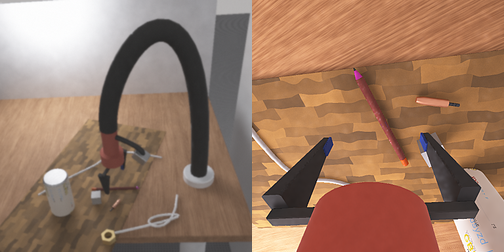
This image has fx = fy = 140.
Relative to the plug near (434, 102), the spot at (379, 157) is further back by 5.5 centimetres.
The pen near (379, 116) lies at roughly 15.4 centimetres from the camera.
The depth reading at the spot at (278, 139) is 19.1 centimetres.
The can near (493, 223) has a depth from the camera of 13.3 centimetres.
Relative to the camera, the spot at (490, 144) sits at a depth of 17.5 centimetres.
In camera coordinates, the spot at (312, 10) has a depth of 11.9 centimetres.
